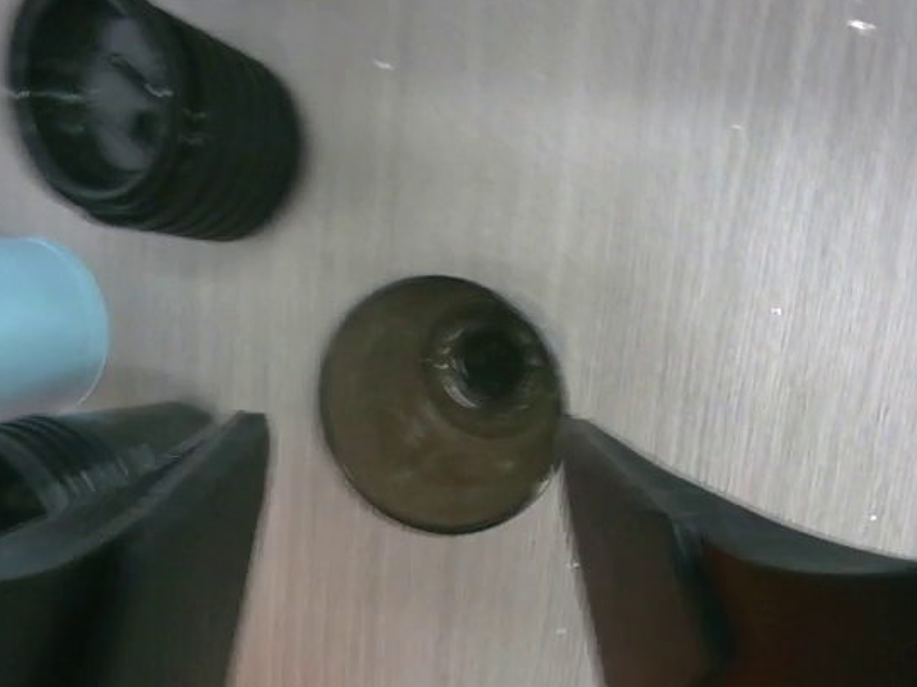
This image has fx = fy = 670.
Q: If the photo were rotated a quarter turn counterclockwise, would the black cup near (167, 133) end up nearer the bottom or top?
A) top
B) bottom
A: B
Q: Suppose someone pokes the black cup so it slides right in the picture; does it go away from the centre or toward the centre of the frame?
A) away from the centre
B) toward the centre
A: B
